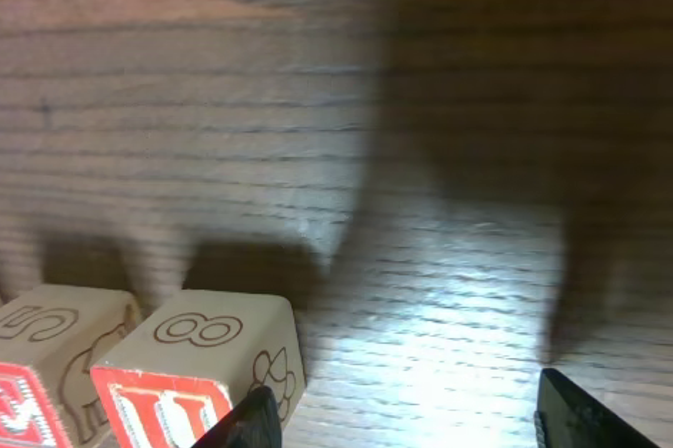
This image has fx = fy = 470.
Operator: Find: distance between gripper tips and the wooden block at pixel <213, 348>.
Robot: 3.9cm.
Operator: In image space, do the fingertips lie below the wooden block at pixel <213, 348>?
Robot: Yes.
